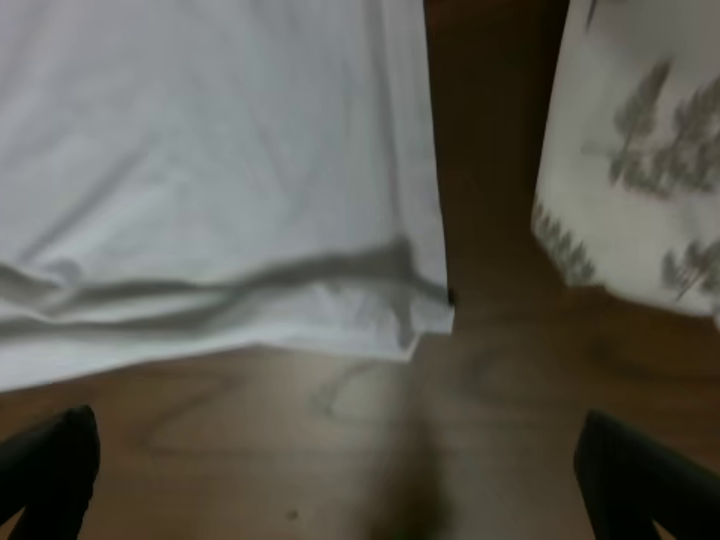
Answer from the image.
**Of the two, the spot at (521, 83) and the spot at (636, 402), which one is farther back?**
the spot at (636, 402)

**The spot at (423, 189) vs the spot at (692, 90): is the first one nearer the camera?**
no

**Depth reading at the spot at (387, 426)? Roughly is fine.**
32 cm

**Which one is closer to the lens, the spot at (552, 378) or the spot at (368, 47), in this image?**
the spot at (368, 47)

